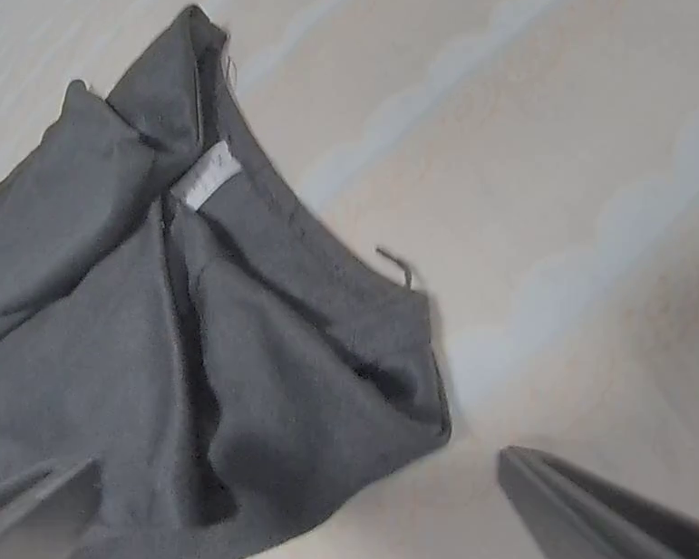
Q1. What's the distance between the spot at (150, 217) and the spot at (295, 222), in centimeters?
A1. 5.7 cm

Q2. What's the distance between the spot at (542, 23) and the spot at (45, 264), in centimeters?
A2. 21.5 cm

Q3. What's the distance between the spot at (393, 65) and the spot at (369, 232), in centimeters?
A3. 6.4 cm

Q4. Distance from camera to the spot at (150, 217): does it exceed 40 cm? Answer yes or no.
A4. no

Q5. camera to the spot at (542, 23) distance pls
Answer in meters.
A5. 0.135 m

